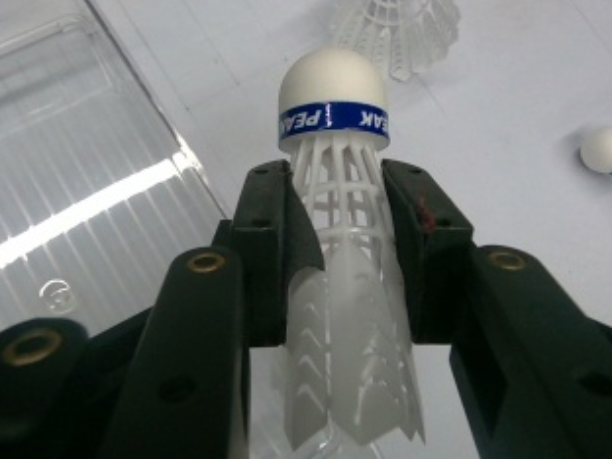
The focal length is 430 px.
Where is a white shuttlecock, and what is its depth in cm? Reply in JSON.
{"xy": [397, 22], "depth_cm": 24.4}
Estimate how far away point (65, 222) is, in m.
0.20
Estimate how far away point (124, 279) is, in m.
0.20
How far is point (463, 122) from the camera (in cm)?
24.0
